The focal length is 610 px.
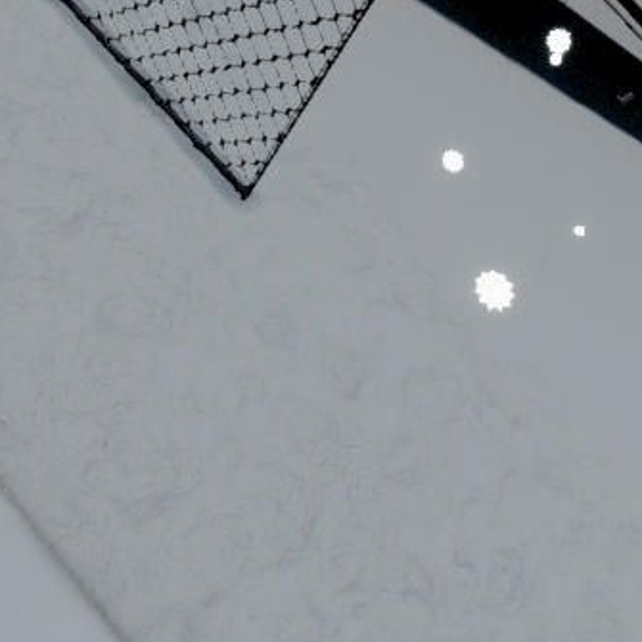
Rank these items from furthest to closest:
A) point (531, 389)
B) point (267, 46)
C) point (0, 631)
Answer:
point (267, 46) > point (531, 389) > point (0, 631)

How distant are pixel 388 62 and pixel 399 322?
101 inches

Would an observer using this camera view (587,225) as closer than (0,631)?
No

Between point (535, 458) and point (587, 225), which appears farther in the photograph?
point (587, 225)

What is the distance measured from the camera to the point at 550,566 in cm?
283

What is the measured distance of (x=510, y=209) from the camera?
14.5 feet

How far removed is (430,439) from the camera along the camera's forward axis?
9.41 feet

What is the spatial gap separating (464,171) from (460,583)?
2.88m

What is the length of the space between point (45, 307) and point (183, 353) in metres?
0.50

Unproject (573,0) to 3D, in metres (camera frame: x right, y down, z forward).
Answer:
(3.82, -4.87, 8.34)

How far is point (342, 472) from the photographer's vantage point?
2.61 metres

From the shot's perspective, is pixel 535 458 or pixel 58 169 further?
pixel 535 458

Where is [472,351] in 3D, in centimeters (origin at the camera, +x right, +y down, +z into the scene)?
(84, 16, 331)

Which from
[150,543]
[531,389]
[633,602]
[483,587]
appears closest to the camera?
[150,543]

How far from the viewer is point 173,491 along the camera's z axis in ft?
7.52

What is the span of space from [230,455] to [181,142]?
60.9 inches

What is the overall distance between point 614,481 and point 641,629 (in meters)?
0.75

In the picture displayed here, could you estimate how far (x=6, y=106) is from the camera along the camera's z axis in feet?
8.97

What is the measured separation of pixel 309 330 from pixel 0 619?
1.48m

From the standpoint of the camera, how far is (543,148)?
5.24 m

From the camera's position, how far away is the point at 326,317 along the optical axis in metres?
2.95

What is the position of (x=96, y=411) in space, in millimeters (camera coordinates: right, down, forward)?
(-732, 288, 2305)

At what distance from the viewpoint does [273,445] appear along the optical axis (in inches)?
99.7
